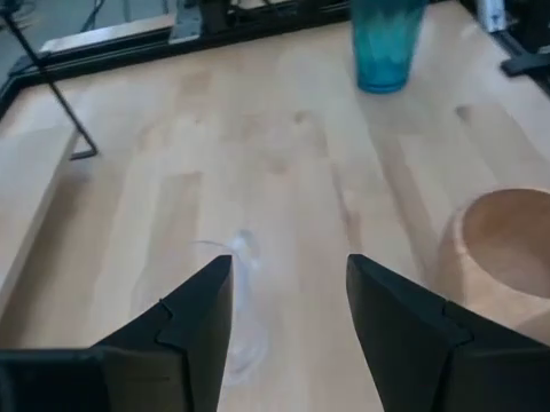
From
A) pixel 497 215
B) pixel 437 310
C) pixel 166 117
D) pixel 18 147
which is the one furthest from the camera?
pixel 166 117

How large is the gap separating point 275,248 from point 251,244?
0.077ft

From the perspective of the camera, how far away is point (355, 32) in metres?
0.412

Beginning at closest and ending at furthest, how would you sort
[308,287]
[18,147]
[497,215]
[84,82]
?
[497,215]
[308,287]
[18,147]
[84,82]

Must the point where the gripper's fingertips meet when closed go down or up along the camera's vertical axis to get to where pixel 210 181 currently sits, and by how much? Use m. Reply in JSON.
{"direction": "up", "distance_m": 0.047}

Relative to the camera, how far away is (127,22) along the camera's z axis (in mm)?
703

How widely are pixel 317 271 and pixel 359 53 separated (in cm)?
26.4

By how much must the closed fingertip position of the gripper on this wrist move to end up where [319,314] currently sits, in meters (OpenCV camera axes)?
(0.029, 0.063, 0.174)

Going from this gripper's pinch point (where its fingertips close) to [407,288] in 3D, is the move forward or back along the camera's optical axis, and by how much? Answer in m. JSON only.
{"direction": "back", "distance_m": 0.027}

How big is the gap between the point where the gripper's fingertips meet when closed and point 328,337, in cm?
18.2

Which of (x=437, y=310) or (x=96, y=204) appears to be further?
(x=96, y=204)

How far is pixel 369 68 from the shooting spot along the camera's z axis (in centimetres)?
42.9

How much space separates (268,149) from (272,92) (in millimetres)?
110

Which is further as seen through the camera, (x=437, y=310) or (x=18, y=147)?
(x=18, y=147)

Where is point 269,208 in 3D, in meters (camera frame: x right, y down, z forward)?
(-0.005, 0.003, 0.359)

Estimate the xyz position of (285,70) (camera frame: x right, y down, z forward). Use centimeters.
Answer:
(1.4, -18.6, 51.2)

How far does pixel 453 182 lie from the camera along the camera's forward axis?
13.54 inches

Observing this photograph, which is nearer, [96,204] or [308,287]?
[308,287]

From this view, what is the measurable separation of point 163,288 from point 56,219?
0.174 meters

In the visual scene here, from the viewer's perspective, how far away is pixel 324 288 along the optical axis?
297mm

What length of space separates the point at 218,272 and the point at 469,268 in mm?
182

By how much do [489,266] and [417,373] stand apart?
25.4cm

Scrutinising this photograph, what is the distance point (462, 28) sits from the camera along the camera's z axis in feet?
1.662

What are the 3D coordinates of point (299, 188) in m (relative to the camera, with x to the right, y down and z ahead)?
(0.024, -0.017, 0.370)

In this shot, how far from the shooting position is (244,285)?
31.0 cm

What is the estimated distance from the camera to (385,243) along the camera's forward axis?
12.37 inches

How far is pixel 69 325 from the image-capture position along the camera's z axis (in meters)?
0.311
